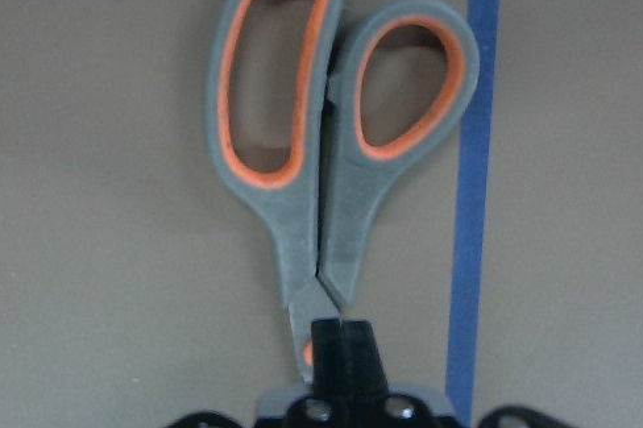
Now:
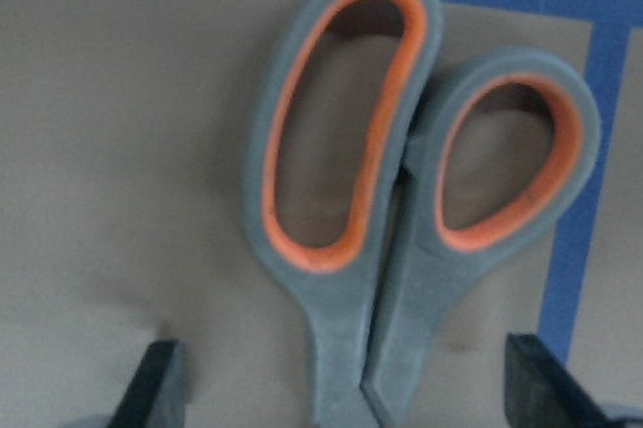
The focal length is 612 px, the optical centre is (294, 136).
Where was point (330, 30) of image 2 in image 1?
[259, 0]
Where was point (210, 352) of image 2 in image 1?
[196, 263]
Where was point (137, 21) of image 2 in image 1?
[106, 9]
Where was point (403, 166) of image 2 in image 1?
[327, 99]
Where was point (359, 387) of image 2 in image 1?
[314, 276]
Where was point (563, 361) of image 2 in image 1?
[479, 242]
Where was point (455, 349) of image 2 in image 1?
[390, 241]
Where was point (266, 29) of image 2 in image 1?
[208, 4]
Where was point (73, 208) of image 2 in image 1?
[74, 161]
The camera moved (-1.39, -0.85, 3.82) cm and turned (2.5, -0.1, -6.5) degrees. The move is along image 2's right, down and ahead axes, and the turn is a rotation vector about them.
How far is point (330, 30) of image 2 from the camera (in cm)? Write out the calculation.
Same point in image 1: (259, 0)
Lens distortion: small
Without the rotation = (259, 0) rotated by (-2.5, 0.1, 6.5) degrees = (274, 25)
Shift in x = 274 - 330 = -56 px
Pixels from centre = 274 - 294 = -20 px
Depth = (focal length * move right - pixels from centre * move ahead) / shift = (612 * (-1.39) - (-20) * 3.82) / (-56) = (-850.68 - (-76.4)) / (-56) = -774.28 / (-56) = 13.8 cm
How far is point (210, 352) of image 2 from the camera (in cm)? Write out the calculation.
Same point in image 1: (196, 263)
Lens distortion: small
Without the rotation = (196, 263) rotated by (-2.5, 0.1, 6.5) degrees = (181, 279)
Shift in y = 279 - 352 = -73 px
Pixels from centre = 279 - 136 = 143 px
Depth = (focal length * move down - pixels from centre * move ahead) / shift = (612 * (-0.85) - 143 * 3.82) / (-73) = (-520.2 - 546.26) / (-73) = -1066.46 / (-73) = 14.6 cm
